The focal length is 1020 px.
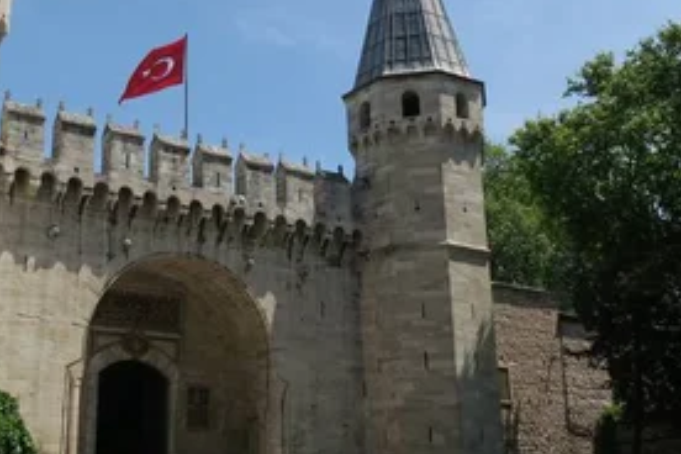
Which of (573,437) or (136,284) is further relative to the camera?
(573,437)

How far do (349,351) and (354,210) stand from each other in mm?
3737

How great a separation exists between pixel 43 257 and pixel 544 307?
15.6 m

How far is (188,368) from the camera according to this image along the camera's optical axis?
85.2 feet

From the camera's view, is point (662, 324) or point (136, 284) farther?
point (662, 324)

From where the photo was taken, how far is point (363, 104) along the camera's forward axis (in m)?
28.3

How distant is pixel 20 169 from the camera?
2153 cm

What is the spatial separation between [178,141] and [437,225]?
695 cm

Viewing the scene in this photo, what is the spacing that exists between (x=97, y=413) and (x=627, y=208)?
14.2 meters

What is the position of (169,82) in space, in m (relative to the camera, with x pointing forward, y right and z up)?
(24.34, -4.15, 3.49)

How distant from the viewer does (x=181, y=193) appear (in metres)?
24.2

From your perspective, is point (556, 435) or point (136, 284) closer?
point (136, 284)

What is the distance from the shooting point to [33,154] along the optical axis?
861 inches

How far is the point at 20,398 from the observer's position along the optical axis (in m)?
20.9

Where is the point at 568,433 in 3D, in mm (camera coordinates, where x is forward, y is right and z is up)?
(30398, 6475, -5832)

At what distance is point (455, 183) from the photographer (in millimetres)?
26923

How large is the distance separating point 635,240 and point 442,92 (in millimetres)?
6296

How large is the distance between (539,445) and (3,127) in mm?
17055

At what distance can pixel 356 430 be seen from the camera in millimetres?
26386

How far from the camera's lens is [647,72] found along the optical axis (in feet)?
87.3

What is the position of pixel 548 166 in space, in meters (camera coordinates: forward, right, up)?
(27.83, 5.55, 1.65)
